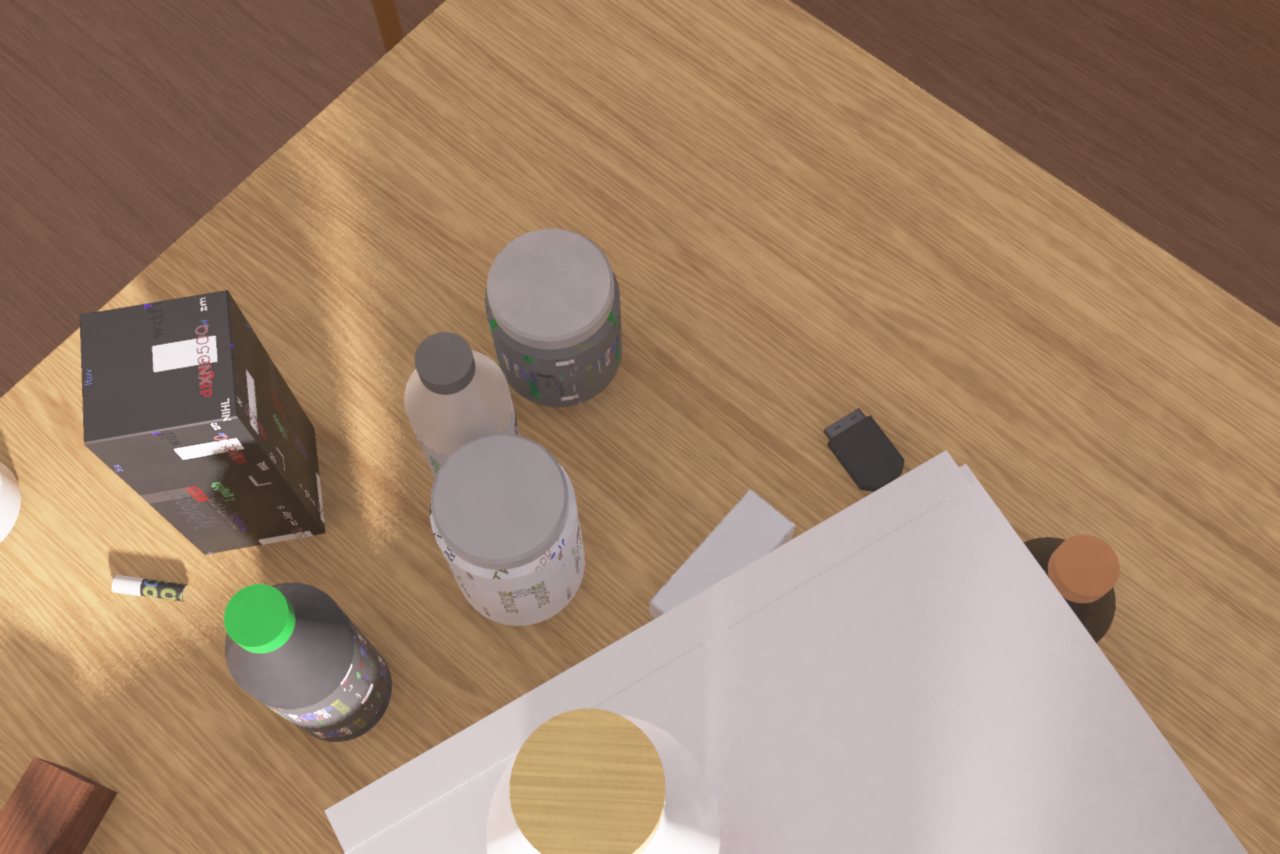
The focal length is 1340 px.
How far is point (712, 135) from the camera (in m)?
0.931
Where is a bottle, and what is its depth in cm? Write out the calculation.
Location: (455, 397)
Opposite edges: (408, 417), (503, 375)
Apparent size = √((503 - 408)² + (417 - 375)²) = 104 px
True size ≈ 5.6 cm
Distance = focal length × true size / apparent size = 1340 × 5.6 / 104 = 72.2 cm
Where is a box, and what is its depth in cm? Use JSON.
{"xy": [200, 422], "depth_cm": 64.8}
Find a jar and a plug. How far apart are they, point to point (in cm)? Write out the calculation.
Jar: at (555, 317), depth ≈ 77.0 cm
Plug: at (864, 451), depth ≈ 83.1 cm
Offset across the image ≈ 20.4 cm
Depth offset = 83.1 - 77.0 = 6.1 cm
Distance = √(offset across the image² + depth offset²) = √(20.4² + 6.1²) = 21.3 cm
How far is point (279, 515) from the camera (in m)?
0.781
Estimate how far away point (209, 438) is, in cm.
66.5
